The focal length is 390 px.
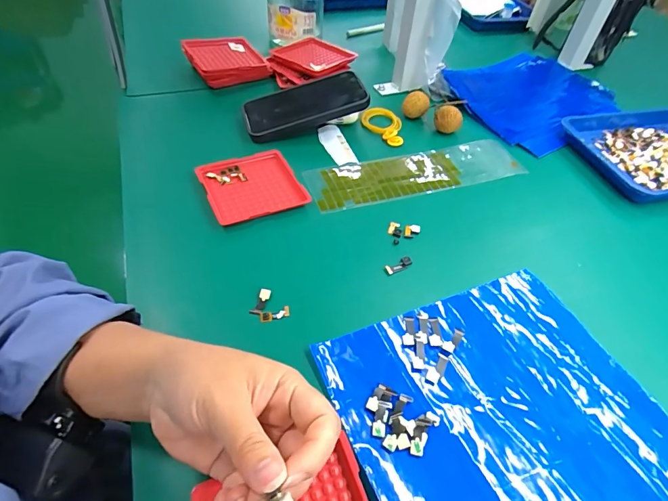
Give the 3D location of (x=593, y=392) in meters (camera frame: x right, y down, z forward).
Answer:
(0.201, 0.110, 0.301)

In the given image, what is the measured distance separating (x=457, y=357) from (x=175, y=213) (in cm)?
29.5

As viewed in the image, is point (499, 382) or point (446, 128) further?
point (446, 128)

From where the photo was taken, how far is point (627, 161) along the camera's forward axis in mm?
502

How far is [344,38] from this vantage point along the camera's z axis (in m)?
0.714

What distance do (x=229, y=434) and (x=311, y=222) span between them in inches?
9.91

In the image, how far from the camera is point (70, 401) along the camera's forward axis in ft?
0.780

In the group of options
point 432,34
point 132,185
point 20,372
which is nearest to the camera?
point 20,372

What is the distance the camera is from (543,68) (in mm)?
688

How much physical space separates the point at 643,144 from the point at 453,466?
514 millimetres

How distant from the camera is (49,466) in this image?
0.218 meters

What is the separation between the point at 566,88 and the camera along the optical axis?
65.9 cm

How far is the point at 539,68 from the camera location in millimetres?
686

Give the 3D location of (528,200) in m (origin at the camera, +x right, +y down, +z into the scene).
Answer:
(0.231, -0.059, 0.462)

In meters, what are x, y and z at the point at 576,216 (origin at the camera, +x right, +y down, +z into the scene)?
(0.286, -0.039, 0.457)

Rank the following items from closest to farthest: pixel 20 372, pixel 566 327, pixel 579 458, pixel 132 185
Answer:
pixel 20 372 < pixel 579 458 < pixel 566 327 < pixel 132 185

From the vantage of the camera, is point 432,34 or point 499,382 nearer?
point 499,382

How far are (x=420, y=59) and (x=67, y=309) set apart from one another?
0.539 m

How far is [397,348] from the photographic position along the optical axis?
12.51 inches

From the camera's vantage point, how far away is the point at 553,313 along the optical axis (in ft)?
1.151

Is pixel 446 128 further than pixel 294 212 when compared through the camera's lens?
Yes

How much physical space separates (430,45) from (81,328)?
550 millimetres

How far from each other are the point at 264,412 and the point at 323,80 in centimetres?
45.0
